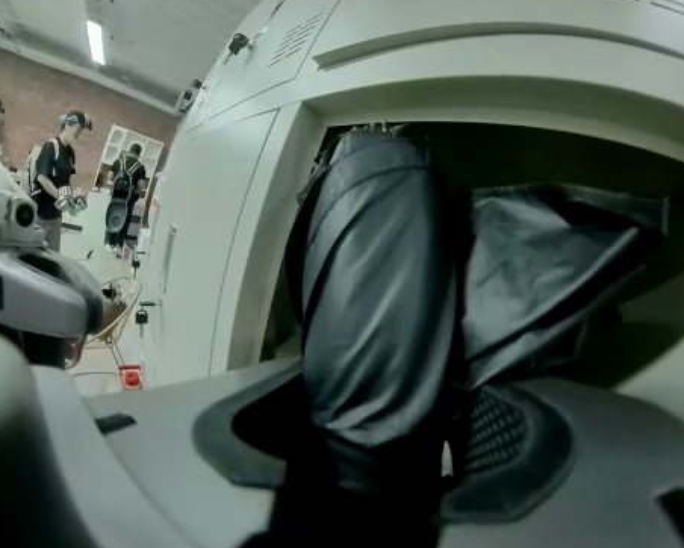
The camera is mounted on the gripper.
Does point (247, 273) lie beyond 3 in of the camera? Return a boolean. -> True
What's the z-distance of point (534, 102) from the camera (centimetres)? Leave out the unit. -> 5.8
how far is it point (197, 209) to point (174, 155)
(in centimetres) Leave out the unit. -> 39.3
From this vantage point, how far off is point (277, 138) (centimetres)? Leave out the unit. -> 15.0
